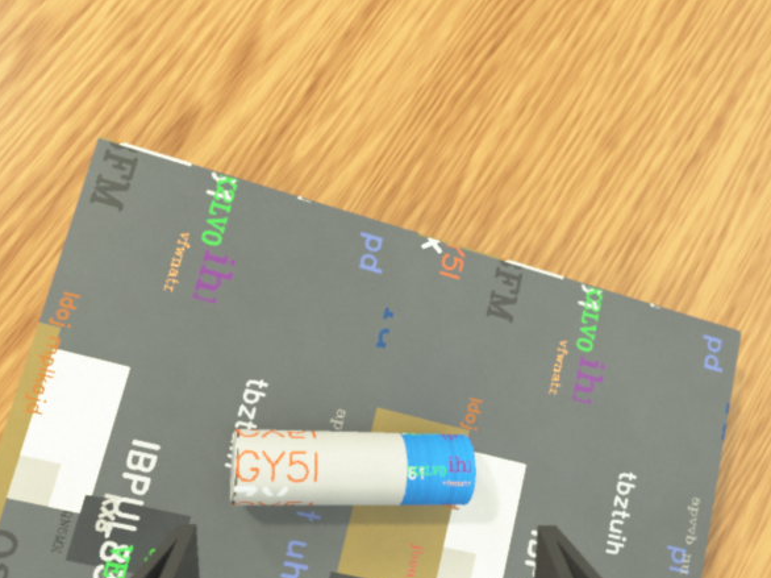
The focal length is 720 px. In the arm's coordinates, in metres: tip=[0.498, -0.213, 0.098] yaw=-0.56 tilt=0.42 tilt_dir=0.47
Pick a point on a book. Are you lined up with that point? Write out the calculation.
Book: at (337, 345)
Spot straight below the gripper: (321, 504)
Error right in the picture ≈ 0.006 m
Error up in the picture ≈ 0.046 m
Picture right, in the arm's axes = (cos(yaw), sin(yaw)) = (cos(-0.56), sin(-0.56)) = (0.847, -0.531)
Picture up, in the arm's axes = (-sin(yaw), cos(yaw)) = (0.531, 0.847)
Move = error right × picture right + error up × picture up = 0.006 × (0.847, -0.531) + 0.046 × (0.531, 0.847) = (0.030, 0.036) m
Goal = tip + move = (0.498, -0.213) + (0.030, 0.036) = (0.528, -0.177) m
Length of the move = √(0.030² + 0.036²) = 0.047 m
Lined up (within 0.02 m)? 0.047 ≥ 0.02, so no
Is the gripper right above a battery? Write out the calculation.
Battery: at (350, 469)
Spot straight below the gripper: (321, 504)
Error right in the picture ≈ 0.006 m
Error up in the picture ≈ 0.011 m
Picture right, in the arm's axes = (cos(yaw), sin(yaw)) = (cos(-0.56), sin(-0.56)) = (0.847, -0.531)
Picture up, in the arm's axes = (-sin(yaw), cos(yaw)) = (0.531, 0.847)
Move = error right × picture right + error up × picture up = 0.006 × (0.847, -0.531) + 0.011 × (0.531, 0.847) = (0.011, 0.006) m
Goal = tip + move = (0.498, -0.213) + (0.011, 0.006) = (0.509, -0.207) m
Length of the move = √(0.011² + 0.006²) = 0.013 m
Lined up (within 0.02 m)? 0.013 < 0.02, so yes
